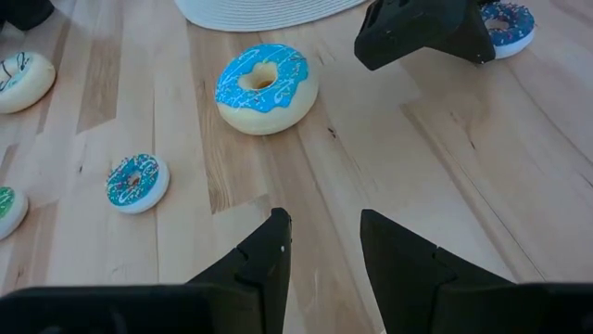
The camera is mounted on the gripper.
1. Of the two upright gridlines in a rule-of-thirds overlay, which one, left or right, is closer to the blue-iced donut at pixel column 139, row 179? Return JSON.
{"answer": "left"}
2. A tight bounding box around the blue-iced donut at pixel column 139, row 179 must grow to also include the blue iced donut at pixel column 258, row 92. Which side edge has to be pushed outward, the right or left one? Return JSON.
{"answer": "right"}
